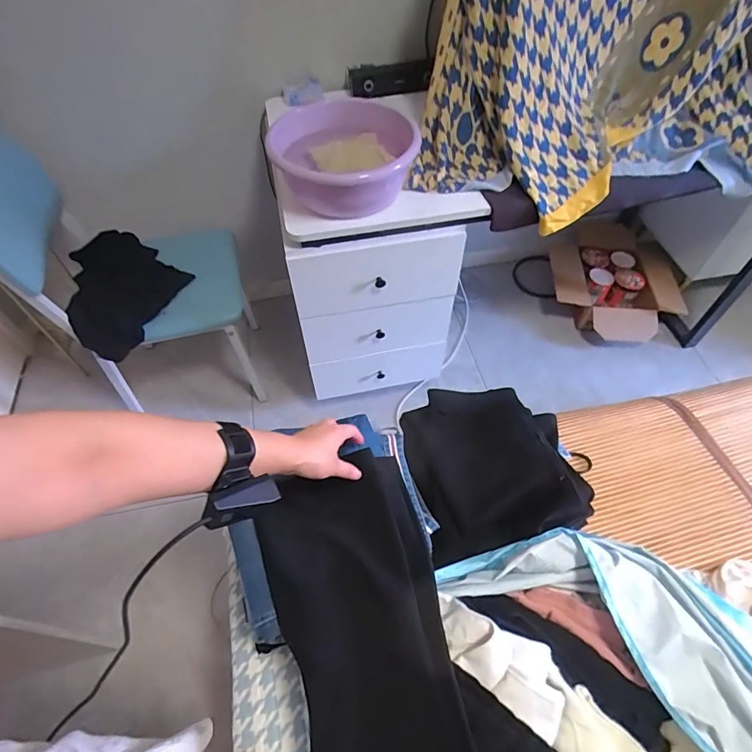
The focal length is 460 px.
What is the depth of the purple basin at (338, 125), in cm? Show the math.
Edge pixels: (265, 144), (421, 144)
Physical size ≈ 32.2 cm
Size in the image = 421 - 265 = 156 px
Depth = focal length * physical size / size in the image = 460 * 32.2 / 156 = 94.9 cm
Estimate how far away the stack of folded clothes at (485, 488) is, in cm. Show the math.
Edge pixels: (440, 389), (486, 552)
Physical size ≈ 27.0 cm
Size in the image = sqrt((486 - 440)^2 + (552 - 389)^2) = 169 px
Depth = focal length * physical size / size in the image = 460 * 27.0 / 169 = 73.5 cm
